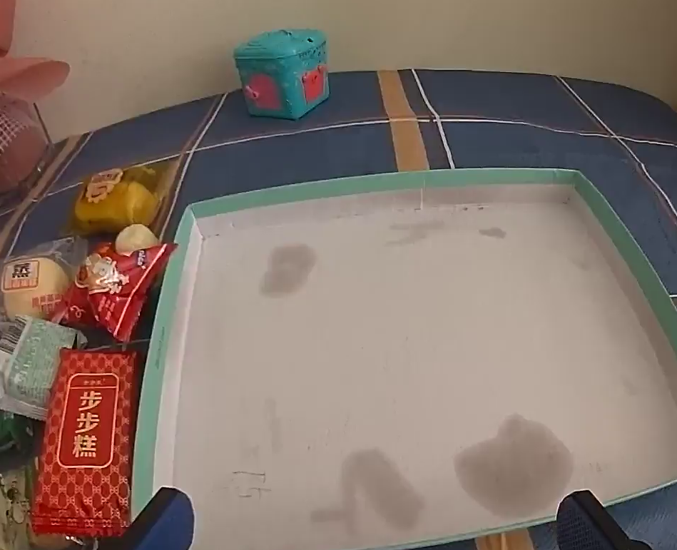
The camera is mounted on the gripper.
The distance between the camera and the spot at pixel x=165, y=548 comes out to 7.4 cm.
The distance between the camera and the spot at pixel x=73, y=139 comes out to 54.2 cm.
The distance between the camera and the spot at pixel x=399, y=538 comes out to 16.5 cm.
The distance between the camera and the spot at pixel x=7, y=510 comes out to 16.8 cm.
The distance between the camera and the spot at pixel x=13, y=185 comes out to 45.5 cm.
